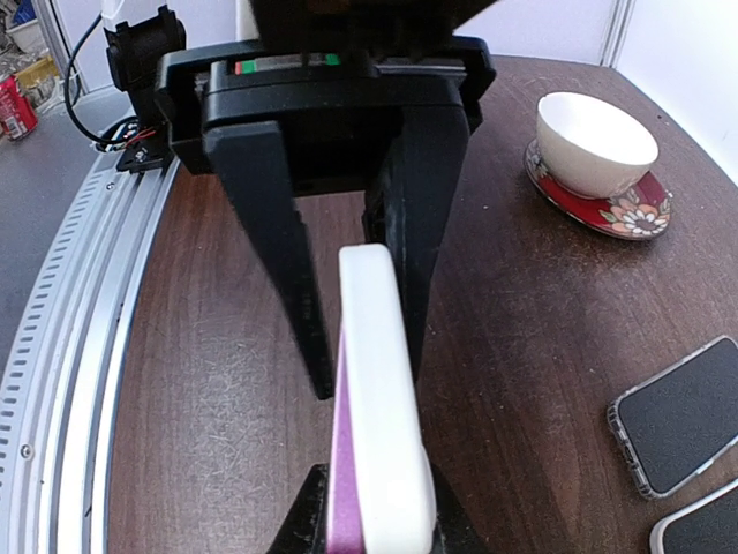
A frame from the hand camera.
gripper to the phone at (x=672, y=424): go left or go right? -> Right.
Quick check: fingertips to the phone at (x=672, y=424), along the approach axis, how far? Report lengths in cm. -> 7.3cm.
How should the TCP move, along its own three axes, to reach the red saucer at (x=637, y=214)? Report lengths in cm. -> 24.5cm right; 1.5cm up; 24.5cm forward.
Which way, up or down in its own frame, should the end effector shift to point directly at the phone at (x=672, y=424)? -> Down.
